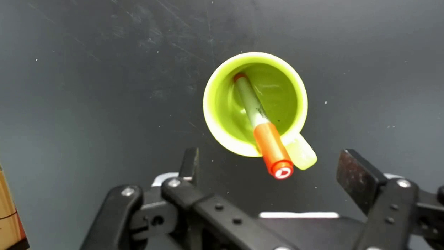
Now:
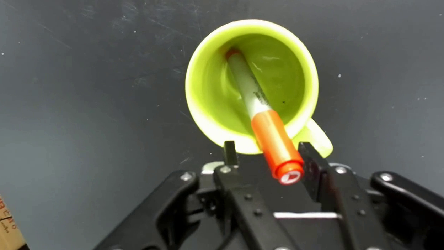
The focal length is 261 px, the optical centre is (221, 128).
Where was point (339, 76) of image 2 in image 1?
[325, 102]
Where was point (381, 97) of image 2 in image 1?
[359, 123]
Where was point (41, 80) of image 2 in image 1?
[68, 86]
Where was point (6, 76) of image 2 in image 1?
[36, 79]
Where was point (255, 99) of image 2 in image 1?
[257, 113]
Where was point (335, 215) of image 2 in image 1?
on the gripper
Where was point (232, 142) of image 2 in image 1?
moved
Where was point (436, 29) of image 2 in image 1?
[402, 72]
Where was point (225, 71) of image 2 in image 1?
[232, 90]
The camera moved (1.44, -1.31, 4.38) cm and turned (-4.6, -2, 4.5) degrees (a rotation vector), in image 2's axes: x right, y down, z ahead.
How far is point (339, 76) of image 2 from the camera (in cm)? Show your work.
Match in image 1: (325, 102)
Lens distortion: small
With the camera's turn undone = (325, 102) rotated by (4.6, 2, -4.5) degrees = (334, 71)
Parallax in x = 334 − 339 = -5 px, too small to triangulate
Depth ≈ 24.0 cm
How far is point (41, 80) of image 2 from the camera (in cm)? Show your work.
Match in image 1: (68, 86)
Lens distortion: small
With the camera's turn undone = (68, 86) rotated by (4.6, 2, -4.5) degrees = (74, 77)
Parallax in x = 74 − 41 = 33 px
Pixels from centre = 74 − 221 = -147 px
Depth = (focal length × move right − pixels from centre × move ahead) / parallax = (261 × 1.44 − (-147) × 4.38) / 33 = (375.84 − (-643.86)) / 33 = 1019.7 / 33 = 30.9 cm
